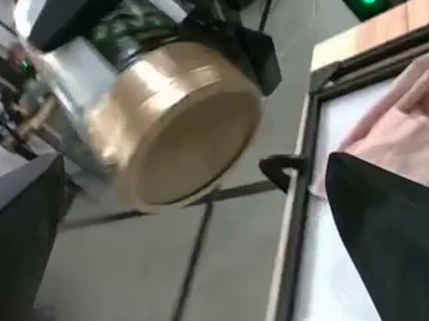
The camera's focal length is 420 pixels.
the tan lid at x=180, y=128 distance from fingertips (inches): 0.9
